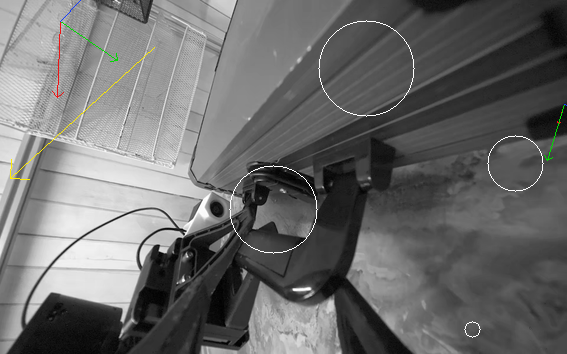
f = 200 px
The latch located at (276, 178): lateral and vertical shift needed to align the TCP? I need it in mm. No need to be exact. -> right: 2 and up: 29
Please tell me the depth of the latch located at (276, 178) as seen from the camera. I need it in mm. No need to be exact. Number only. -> 126
